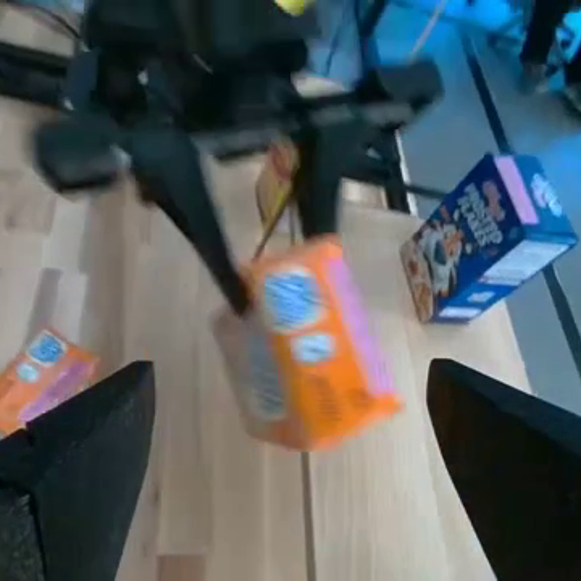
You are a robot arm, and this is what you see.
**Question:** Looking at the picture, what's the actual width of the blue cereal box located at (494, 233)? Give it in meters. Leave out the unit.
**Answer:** 0.084

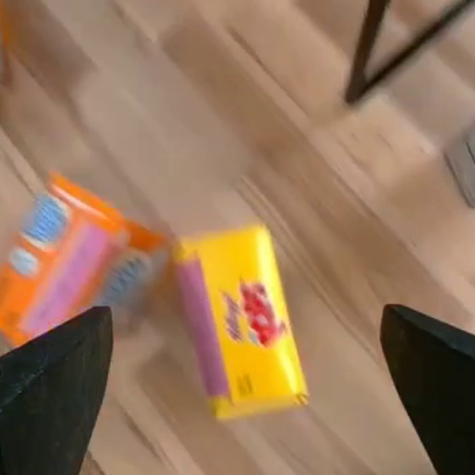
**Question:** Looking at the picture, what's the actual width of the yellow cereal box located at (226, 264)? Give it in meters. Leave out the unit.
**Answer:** 0.038

